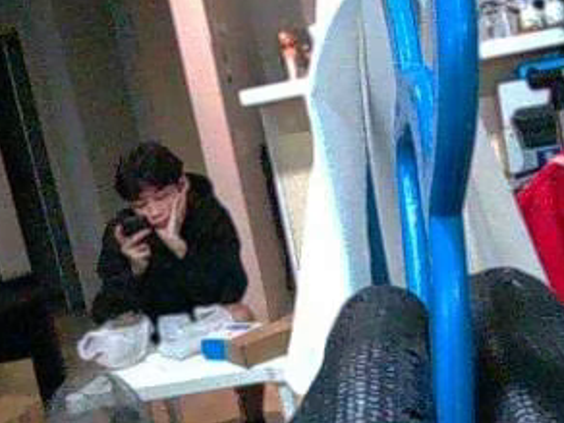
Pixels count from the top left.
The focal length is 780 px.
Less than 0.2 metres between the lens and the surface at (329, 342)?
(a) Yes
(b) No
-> (a) Yes
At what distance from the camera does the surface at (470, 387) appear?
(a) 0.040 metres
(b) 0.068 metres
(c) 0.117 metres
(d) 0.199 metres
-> (b) 0.068 metres
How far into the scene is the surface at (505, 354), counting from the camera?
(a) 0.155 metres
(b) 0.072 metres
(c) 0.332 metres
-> (b) 0.072 metres
